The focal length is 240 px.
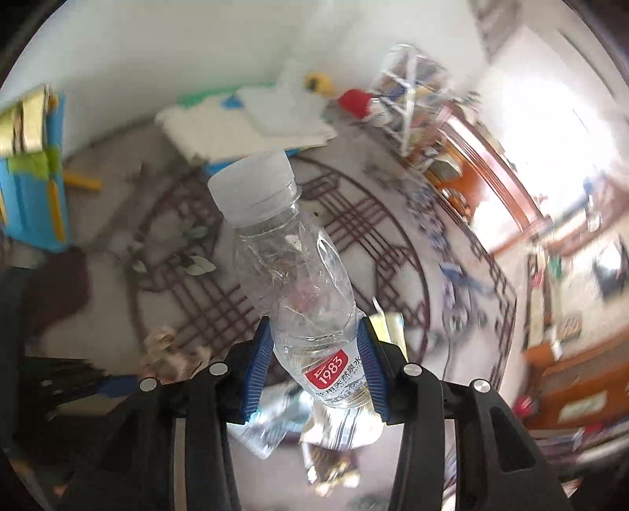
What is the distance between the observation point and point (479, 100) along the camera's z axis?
2.08 meters

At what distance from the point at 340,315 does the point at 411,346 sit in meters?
0.22

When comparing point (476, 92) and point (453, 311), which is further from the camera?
point (476, 92)

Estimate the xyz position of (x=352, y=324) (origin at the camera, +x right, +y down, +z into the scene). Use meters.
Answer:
(0.020, 0.032, 0.125)

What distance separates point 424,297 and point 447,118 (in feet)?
1.52

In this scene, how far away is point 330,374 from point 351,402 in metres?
0.04

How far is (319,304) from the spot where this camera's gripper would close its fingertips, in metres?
0.02

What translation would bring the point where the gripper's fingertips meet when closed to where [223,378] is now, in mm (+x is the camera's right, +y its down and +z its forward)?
(-32, 1, -58)

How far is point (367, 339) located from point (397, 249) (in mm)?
291

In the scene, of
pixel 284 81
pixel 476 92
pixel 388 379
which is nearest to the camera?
pixel 388 379

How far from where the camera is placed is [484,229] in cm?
53.5

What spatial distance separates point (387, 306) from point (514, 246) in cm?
47.5

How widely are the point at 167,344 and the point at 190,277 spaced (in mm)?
75

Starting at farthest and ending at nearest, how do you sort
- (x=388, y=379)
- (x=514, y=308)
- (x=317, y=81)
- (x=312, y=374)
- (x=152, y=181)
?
(x=514, y=308)
(x=317, y=81)
(x=152, y=181)
(x=312, y=374)
(x=388, y=379)

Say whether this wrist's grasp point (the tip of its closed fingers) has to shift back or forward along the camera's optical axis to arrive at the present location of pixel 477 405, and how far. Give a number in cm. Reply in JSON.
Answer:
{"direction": "back", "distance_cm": 7.8}

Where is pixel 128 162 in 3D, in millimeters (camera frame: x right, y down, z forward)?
(-280, -154, 258)

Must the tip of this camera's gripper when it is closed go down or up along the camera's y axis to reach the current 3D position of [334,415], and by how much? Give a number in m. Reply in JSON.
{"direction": "down", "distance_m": 0.091}

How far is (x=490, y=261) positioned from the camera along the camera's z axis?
1.603ft

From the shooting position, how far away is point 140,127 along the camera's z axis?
296 mm

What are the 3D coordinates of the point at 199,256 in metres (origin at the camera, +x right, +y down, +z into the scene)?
(-0.127, -0.010, 0.246)

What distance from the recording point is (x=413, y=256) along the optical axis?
1.227ft

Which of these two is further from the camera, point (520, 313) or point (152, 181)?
point (520, 313)

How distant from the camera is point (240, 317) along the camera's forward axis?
0.767 feet

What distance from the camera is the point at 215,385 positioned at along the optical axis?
67 millimetres

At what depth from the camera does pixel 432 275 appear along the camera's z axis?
0.37 metres

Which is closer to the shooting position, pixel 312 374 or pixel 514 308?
pixel 312 374

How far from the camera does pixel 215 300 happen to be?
0.761 feet
